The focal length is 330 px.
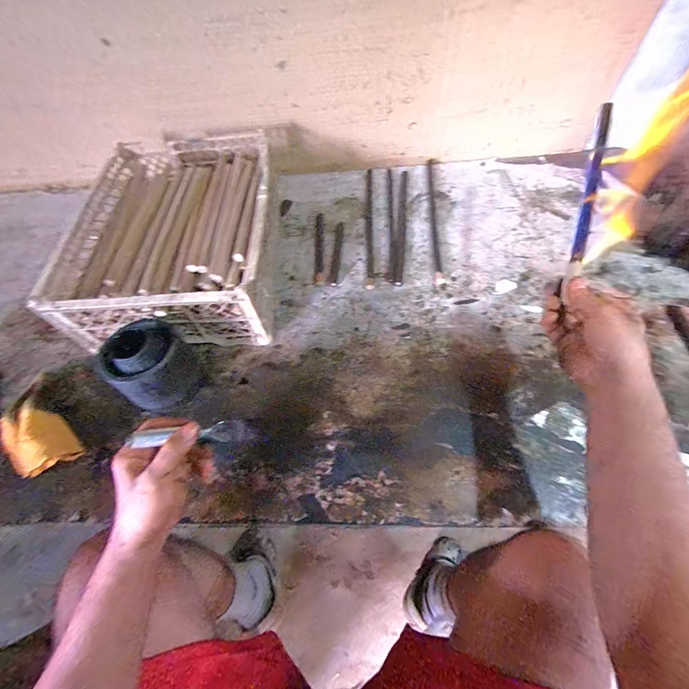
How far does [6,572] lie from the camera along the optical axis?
85.1cm

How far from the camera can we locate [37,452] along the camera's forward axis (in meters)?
0.418

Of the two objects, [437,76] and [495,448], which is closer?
[495,448]

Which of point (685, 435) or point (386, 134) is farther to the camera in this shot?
point (386, 134)

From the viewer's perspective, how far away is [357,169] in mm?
761

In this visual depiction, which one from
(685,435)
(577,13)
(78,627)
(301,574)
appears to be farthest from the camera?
(301,574)

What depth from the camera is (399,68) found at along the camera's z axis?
613 millimetres

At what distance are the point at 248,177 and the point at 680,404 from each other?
77.4cm

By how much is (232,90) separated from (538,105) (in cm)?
61.7

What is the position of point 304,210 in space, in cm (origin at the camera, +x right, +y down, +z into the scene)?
(-8.8, -29.6, 71.5)

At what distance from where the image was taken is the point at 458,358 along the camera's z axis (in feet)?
1.679

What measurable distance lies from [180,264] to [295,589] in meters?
0.793

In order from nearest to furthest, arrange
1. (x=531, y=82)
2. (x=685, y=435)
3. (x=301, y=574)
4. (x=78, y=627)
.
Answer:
1. (x=78, y=627)
2. (x=685, y=435)
3. (x=531, y=82)
4. (x=301, y=574)

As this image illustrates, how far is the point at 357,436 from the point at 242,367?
0.217 meters

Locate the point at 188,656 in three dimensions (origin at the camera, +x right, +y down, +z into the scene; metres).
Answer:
(-0.173, 0.346, 0.361)

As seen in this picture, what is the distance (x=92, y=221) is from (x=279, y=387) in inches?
16.84

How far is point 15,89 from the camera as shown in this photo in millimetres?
595

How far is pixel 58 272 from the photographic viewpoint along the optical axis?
1.603 feet

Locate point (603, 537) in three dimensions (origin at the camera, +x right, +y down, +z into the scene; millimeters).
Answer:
(232, 173, 291)

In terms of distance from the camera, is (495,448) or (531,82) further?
(531,82)

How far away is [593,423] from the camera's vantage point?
0.320 m

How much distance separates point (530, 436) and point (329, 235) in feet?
1.668

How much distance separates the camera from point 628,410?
0.978 feet
